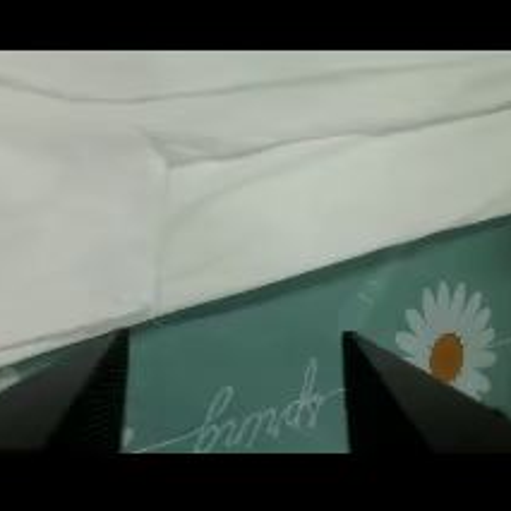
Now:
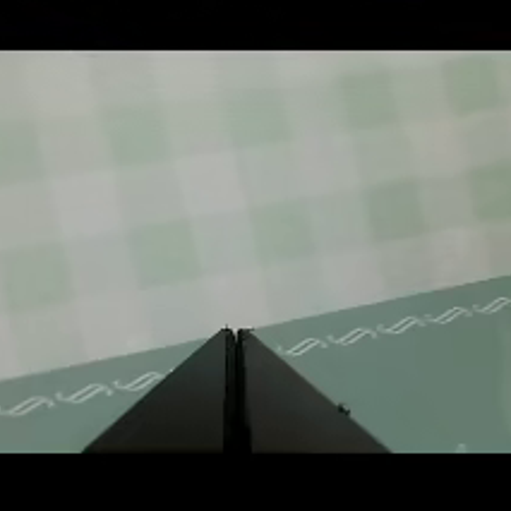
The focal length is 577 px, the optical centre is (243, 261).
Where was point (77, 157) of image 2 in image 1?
out of view
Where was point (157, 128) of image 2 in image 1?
out of view
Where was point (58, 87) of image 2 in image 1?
out of view
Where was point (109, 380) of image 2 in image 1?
out of view
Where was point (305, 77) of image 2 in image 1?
out of view
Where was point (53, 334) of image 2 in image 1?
out of view
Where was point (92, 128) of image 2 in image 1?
out of view
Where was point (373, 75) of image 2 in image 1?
out of view
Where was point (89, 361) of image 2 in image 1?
out of view
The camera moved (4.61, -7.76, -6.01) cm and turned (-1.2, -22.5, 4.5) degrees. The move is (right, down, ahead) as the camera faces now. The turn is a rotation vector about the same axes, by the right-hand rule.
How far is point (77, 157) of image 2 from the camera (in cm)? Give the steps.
In image 1: out of view, so can't triangulate
Depth ≈ 34.6 cm
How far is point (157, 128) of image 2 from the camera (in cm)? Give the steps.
In image 1: out of view, so can't triangulate
Depth ≈ 35.3 cm
